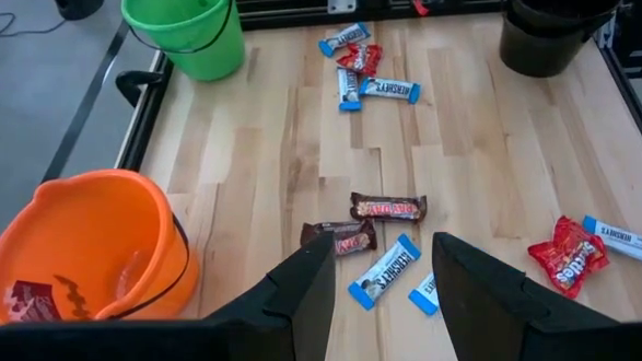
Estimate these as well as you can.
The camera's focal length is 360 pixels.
Query: Identify whether the red candy at (570, 256) is left or right of the gripper in the image.
Result: Right.
Query: Identify whether the orange basket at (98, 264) is left or right of the gripper in the image.
Result: Left.
Query: Please tell me the depth of the orange basket as seen from the camera. Give it in m.
Result: 0.41 m.
Query: How far must the end effector move forward until its tips are level with the brown candy at (383, 208) (m)?
Result: 0.31 m.
Query: In gripper-forward terms, how far away is the red candy at (570, 256) from the tips (m)?
Result: 0.25 m.
Query: Check the wrist cam and decide if the hand goes up or down to aim at the orange basket.
Result: Down.
